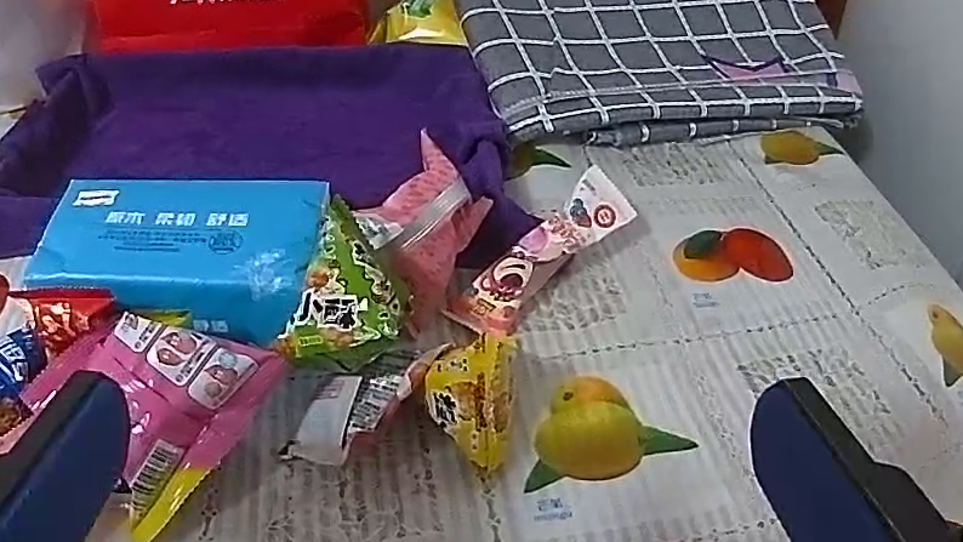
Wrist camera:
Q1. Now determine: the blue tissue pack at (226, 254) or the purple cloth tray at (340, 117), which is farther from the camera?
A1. purple cloth tray

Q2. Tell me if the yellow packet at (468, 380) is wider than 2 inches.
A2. no

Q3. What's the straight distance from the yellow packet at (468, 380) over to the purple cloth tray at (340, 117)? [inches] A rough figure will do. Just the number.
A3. 12

